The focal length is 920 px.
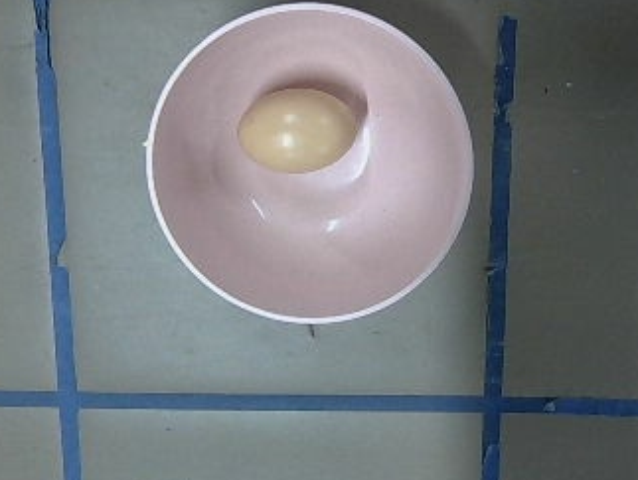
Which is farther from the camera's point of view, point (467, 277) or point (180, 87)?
point (467, 277)

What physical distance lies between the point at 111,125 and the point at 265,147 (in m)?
0.095

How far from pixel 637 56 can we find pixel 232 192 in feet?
0.724

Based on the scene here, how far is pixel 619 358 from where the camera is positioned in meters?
0.504

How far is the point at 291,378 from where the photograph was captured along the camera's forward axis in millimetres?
523

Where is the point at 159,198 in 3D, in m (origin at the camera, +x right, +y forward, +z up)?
(-0.073, 0.427, 0.019)

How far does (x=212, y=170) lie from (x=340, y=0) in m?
0.109

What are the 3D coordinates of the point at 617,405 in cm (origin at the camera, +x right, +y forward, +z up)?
(16.8, 51.2, -9.4)

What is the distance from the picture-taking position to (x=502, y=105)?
47.1 cm

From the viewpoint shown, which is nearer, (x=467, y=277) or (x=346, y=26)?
(x=346, y=26)

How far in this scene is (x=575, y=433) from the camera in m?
0.519

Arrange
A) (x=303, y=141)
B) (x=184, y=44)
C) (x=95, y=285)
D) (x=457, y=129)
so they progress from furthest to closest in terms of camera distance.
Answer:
(x=95, y=285) > (x=184, y=44) > (x=303, y=141) > (x=457, y=129)

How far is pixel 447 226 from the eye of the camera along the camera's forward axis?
16.82 inches

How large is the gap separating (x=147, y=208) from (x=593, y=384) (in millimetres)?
265

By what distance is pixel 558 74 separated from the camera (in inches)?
18.27

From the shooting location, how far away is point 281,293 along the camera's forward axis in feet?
1.470

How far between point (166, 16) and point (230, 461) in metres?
0.253

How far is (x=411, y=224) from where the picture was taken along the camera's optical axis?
45.6cm

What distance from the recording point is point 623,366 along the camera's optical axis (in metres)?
0.505

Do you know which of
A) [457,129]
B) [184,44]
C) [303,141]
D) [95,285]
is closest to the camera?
[457,129]

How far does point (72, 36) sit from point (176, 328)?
167mm

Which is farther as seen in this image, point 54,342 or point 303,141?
point 54,342

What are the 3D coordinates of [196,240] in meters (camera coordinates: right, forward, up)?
(-0.058, 0.443, 0.000)
